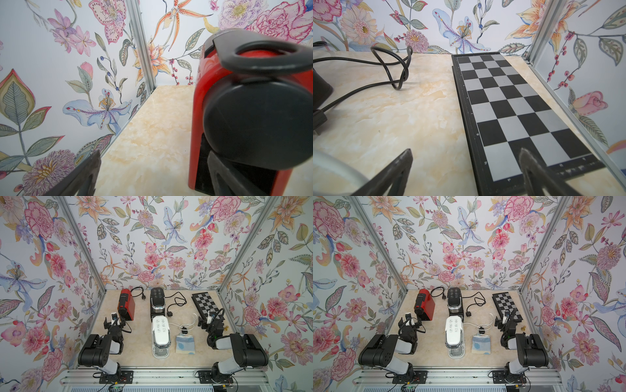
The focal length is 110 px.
The chessboard at (499, 101) lies roughly 5.3 inches from the fingertips.
